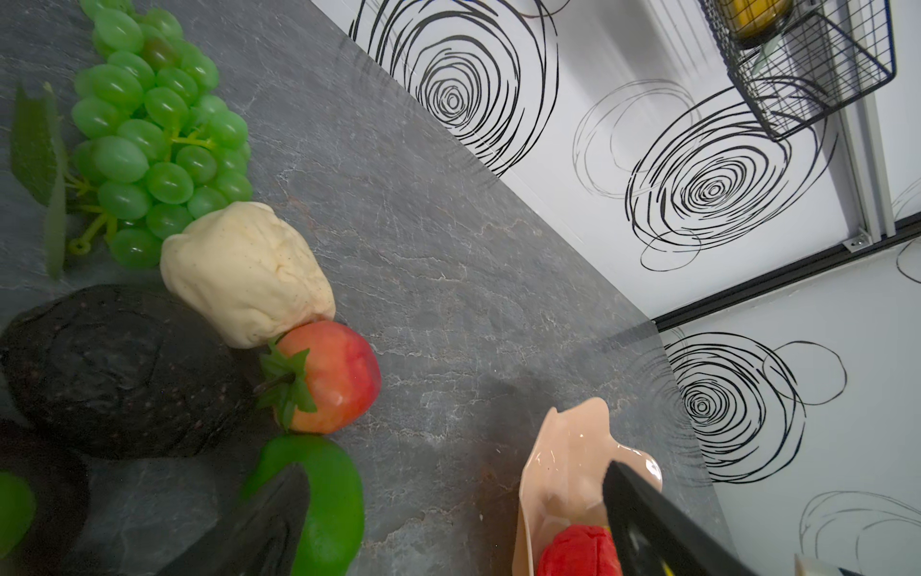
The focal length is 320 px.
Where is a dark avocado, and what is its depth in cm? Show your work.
Position in the image: (126, 380)
Edges: (91, 287), (157, 456)
Size in pixels = sqrt((157 - 91)**2 + (456 - 287)**2) = 181 px
Physical size ~ 6.5 cm
Depth = focal length * physical size / size in pixels = 320 * 6.5 / 181 = 11.5 cm
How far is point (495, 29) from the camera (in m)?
0.448
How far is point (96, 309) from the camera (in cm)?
11.6
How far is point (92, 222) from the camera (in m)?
0.157
